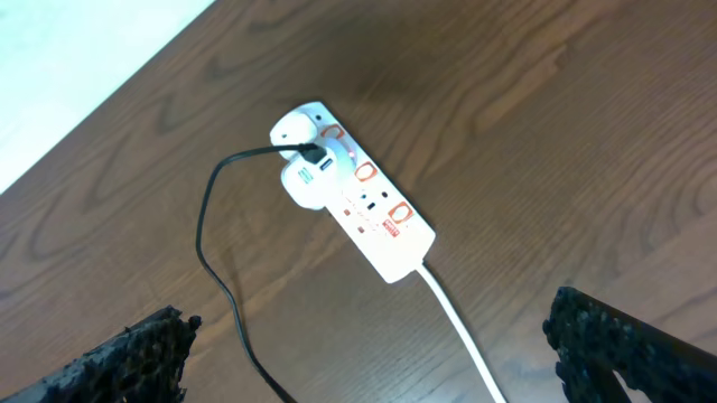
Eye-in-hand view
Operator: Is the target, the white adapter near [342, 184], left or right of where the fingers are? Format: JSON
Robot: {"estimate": "left"}
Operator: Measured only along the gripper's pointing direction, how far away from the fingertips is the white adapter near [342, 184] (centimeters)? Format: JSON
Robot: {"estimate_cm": 25.5}
